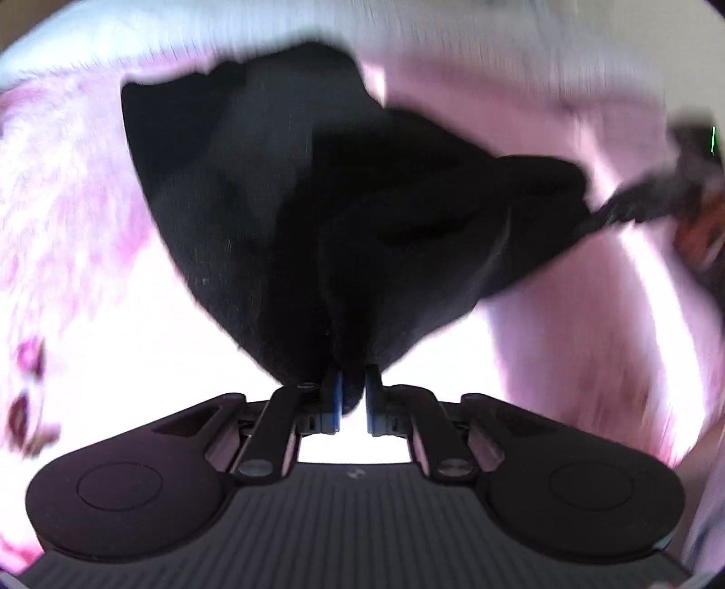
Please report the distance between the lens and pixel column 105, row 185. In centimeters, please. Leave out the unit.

28.8

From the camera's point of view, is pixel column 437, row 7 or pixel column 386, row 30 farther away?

pixel column 437, row 7

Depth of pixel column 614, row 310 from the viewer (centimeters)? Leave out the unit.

34.0

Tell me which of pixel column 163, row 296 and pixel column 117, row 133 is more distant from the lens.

pixel column 117, row 133

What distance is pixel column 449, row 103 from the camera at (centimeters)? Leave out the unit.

52.6

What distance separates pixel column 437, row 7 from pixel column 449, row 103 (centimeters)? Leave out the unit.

40.2

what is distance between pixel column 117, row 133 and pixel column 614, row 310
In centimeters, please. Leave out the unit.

70.1

